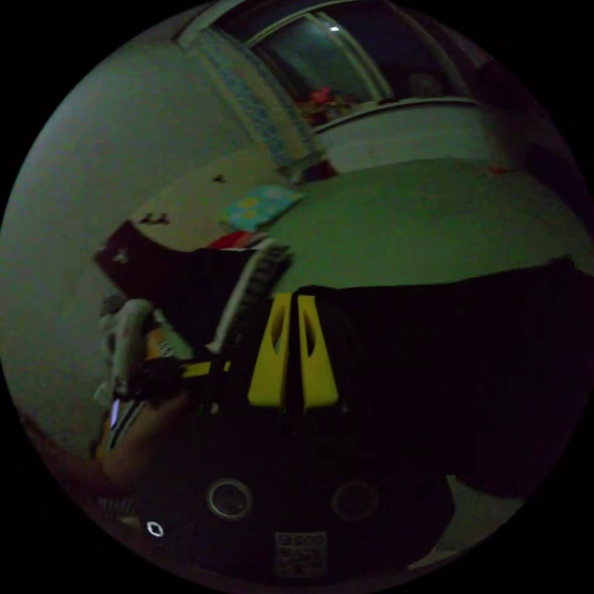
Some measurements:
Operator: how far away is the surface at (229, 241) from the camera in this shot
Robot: 45.4 inches
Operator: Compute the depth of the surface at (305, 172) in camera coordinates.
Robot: 66.8 inches
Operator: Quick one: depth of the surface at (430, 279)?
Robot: 14.3 inches
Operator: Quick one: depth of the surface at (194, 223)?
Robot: 48.5 inches
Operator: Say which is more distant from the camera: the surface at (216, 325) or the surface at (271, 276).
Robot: the surface at (271, 276)
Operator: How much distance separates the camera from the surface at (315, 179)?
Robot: 67.0 inches
